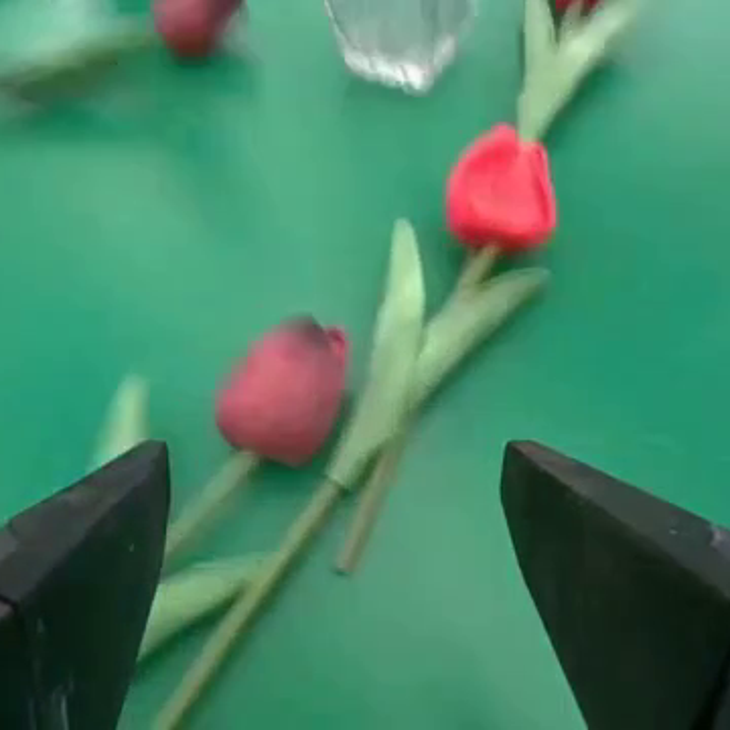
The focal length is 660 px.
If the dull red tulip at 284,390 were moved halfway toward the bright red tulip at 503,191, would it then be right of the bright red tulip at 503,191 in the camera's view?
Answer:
no
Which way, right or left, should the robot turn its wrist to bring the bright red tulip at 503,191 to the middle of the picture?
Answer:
right
